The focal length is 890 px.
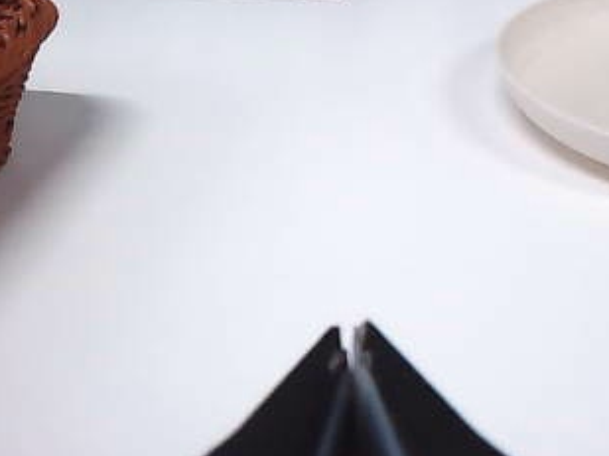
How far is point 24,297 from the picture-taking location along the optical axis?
32.6 cm

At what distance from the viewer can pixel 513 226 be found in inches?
13.65

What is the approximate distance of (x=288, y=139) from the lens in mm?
415

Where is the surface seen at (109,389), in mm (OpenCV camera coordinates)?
(-61, 50, 286)

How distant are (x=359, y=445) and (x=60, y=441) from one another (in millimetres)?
178

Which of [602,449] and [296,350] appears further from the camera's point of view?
[296,350]

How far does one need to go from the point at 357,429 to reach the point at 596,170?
0.29 m

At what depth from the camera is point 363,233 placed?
34.9 centimetres

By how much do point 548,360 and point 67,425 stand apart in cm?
15.0

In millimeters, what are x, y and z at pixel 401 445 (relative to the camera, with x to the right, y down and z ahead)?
(10, 22, 93)

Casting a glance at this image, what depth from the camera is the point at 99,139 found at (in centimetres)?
42.3

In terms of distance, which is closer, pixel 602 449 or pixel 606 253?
pixel 602 449

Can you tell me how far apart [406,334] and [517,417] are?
0.160 ft

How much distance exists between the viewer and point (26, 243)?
13.97 inches

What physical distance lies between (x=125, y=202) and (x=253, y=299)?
3.49 inches

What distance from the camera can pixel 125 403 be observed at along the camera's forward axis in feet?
0.92

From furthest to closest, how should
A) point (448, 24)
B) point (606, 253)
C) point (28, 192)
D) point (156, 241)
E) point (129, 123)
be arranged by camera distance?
point (448, 24) > point (129, 123) > point (28, 192) > point (156, 241) > point (606, 253)

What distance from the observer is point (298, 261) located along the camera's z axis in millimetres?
336

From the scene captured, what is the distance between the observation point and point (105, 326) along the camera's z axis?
31.2cm

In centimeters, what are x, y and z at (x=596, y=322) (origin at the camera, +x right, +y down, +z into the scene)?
(9.8, 3.2, 29.8)

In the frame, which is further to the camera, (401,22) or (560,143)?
(401,22)

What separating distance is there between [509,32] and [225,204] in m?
0.18

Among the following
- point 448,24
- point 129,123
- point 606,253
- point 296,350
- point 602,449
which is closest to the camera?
point 602,449
